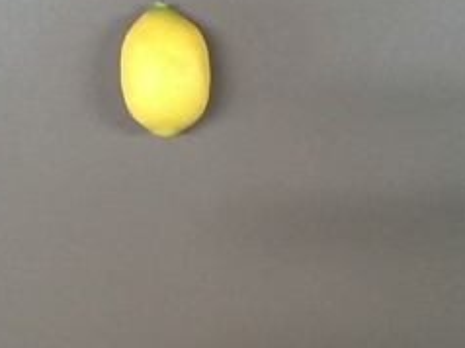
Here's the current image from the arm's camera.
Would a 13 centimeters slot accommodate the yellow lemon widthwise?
Yes.

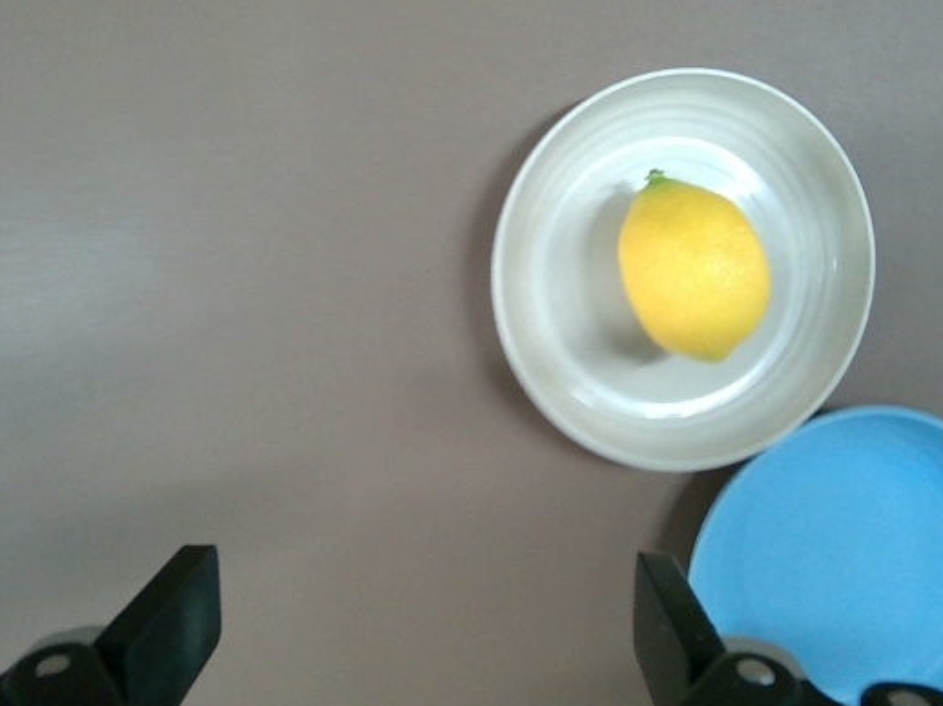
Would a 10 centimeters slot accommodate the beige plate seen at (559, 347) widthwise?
No.

